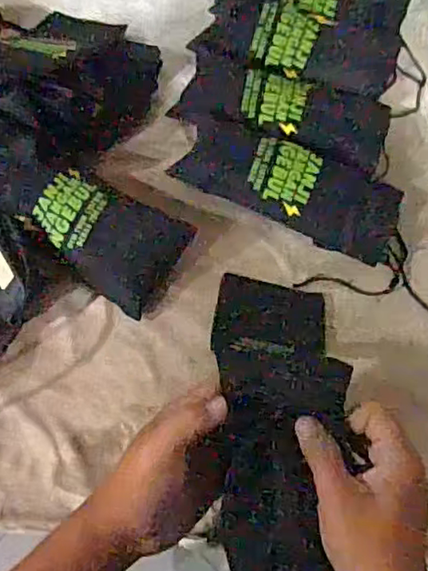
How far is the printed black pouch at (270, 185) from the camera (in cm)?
54.8
